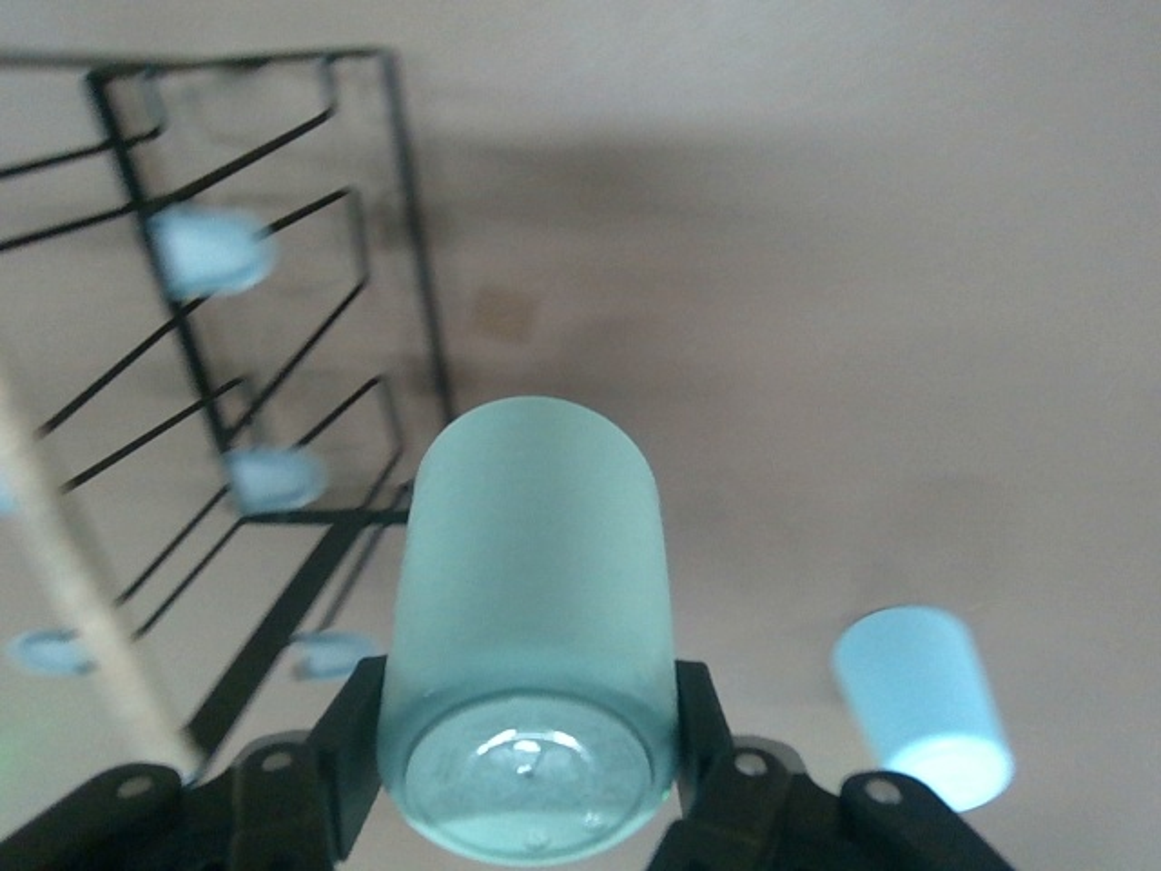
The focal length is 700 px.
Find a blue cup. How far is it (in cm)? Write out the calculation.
Location: (909, 670)
Endpoints: (863, 733), (987, 686)
Span in the image = sqrt((987 - 863)^2 + (733 - 686)^2) = 133 px
Physical span: about 6.8 cm
Depth = focal length * physical span / span in the image = 700 * 6.8 / 133 = 35.8 cm
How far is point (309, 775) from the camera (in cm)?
11.0
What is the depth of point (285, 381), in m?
0.359
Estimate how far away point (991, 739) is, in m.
0.326
